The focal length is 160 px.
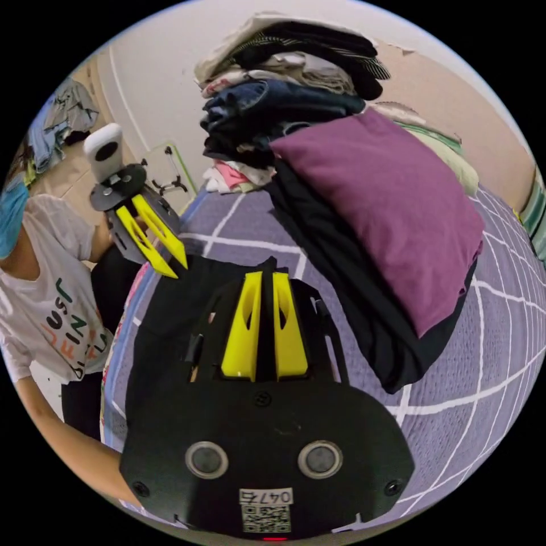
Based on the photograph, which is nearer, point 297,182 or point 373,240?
point 373,240

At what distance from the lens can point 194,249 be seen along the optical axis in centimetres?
24.6

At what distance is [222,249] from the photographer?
237 millimetres

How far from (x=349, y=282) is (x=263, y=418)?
0.15 m

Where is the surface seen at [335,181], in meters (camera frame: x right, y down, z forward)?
(0.057, -0.088, 0.127)

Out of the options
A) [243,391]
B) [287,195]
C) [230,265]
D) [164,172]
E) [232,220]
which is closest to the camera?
[243,391]

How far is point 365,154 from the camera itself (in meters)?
0.12

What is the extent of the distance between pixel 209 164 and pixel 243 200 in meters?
0.95

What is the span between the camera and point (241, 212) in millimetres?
275

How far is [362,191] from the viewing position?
0.12 meters

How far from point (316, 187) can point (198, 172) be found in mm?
1219

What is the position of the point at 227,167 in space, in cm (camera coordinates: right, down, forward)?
(-10.7, -24.9, 31.0)

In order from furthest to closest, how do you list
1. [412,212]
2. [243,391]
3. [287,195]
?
[287,195] > [412,212] > [243,391]

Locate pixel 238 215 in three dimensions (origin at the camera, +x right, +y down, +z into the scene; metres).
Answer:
(-0.064, -0.108, 0.272)

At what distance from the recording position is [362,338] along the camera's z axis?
0.463 ft

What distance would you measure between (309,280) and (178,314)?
17.1cm

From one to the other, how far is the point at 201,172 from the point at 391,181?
1261mm

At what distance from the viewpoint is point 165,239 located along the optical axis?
0.18 metres

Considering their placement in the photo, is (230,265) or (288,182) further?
(230,265)

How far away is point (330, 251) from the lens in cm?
16.4

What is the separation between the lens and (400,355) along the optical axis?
4.30 inches

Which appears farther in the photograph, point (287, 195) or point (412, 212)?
point (287, 195)

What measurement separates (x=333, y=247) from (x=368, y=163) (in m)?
0.09
